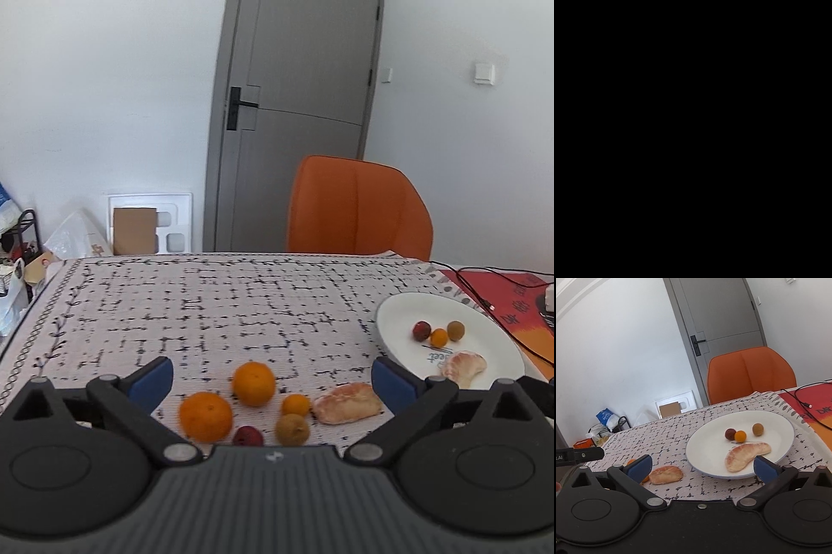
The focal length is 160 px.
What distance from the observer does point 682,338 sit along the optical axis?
1.563 metres

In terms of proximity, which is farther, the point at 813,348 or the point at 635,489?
the point at 813,348

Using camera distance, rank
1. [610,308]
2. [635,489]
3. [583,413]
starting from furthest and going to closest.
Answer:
1. [583,413]
2. [610,308]
3. [635,489]

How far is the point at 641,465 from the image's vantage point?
0.109 meters

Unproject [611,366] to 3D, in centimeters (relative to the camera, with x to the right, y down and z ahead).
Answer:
(-103.8, -62.0, 173.3)

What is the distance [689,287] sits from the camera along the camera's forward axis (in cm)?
132.0

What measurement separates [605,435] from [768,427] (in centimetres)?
216.6

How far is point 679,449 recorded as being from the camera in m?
0.369

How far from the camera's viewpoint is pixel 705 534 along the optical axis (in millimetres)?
40

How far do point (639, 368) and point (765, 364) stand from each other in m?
1.445

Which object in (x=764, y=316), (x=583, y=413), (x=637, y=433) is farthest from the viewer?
(x=583, y=413)

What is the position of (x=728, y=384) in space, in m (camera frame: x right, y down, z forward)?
(0.168, -0.153, 0.761)

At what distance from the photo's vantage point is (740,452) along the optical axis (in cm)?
26.0

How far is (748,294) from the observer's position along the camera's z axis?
1294mm

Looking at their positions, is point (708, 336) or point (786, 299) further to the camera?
point (708, 336)

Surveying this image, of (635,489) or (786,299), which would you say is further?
(786,299)

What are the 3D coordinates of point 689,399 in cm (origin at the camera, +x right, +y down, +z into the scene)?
(-5.7, -18.5, 180.5)

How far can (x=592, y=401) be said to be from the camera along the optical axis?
1924 millimetres

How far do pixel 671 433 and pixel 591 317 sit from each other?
213.0cm

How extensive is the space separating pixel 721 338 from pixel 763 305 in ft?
1.945

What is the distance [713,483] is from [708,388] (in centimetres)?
55.0

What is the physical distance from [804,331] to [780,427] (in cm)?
95.8

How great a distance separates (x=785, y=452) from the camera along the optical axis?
0.652ft
